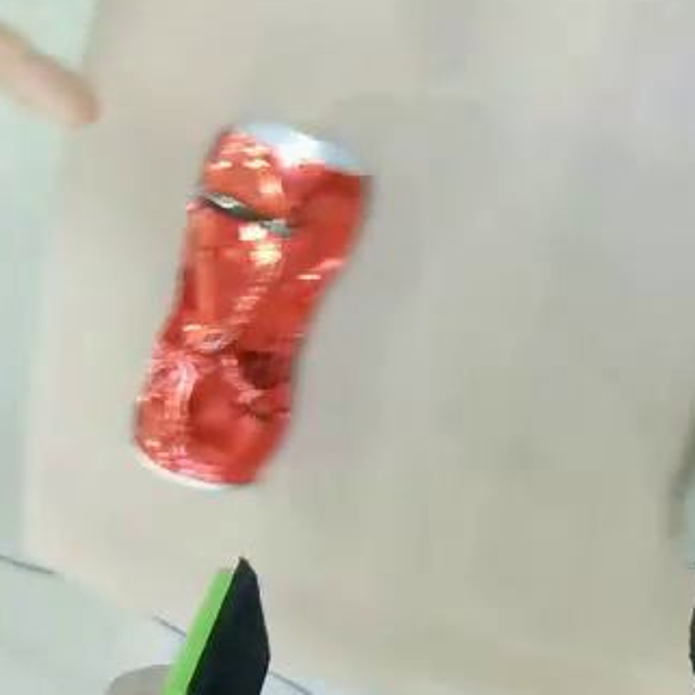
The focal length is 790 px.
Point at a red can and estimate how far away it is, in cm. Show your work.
Location: (252, 334)
Edge pixels: (178, 284), (308, 327)
Span in pixels = √((308 − 178)² + (327 − 284)²) = 137 px
Physical span ≈ 4.8 cm
Depth = focal length × physical span / span in pixels = 790 × 4.8 / 137 = 27.7 cm
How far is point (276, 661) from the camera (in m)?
0.330
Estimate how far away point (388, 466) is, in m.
0.300
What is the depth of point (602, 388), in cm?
27.9
